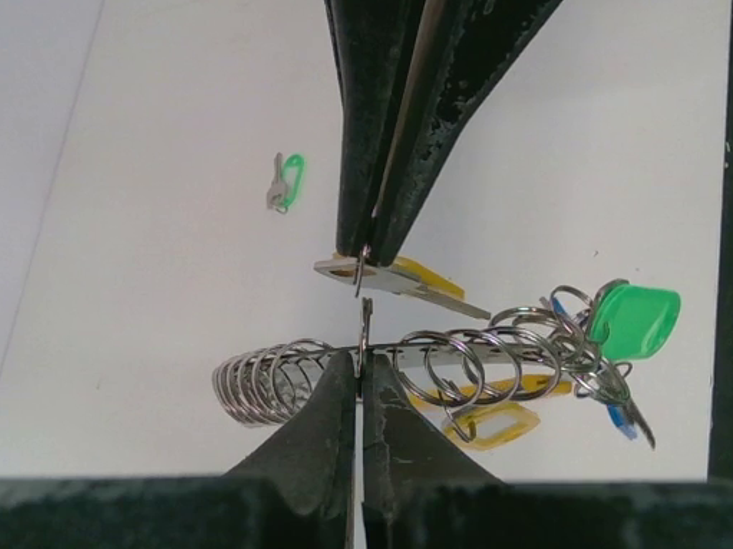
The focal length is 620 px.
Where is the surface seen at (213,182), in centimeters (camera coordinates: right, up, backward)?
(-14.6, 8.7, -59.3)

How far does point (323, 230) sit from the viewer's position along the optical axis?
51.0 centimetres

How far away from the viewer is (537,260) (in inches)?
16.15

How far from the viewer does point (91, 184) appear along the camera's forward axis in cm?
69.7

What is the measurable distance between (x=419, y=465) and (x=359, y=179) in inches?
2.07

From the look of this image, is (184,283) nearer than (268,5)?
Yes

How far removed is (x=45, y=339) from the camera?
66.4 centimetres

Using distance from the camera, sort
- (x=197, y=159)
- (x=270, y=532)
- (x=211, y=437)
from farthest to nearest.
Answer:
(x=197, y=159), (x=211, y=437), (x=270, y=532)

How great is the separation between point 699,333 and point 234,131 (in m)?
0.438

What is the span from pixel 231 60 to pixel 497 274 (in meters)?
0.374

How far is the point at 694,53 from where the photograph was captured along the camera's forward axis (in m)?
0.396

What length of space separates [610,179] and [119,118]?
0.543 meters

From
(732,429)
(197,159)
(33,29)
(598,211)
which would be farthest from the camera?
(33,29)

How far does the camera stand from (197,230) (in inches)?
23.10

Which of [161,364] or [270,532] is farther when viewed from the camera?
[161,364]

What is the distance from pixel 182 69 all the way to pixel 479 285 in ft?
1.409

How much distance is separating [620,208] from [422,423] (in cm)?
33.8

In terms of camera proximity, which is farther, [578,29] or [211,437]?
[211,437]

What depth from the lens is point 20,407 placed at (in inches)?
25.73

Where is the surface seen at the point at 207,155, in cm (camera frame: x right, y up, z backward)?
(-15.6, 11.6, -60.9)

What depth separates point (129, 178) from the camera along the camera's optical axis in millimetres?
663

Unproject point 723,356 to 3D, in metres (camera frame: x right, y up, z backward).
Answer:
(0.200, -0.046, -0.343)

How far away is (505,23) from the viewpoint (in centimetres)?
8.8
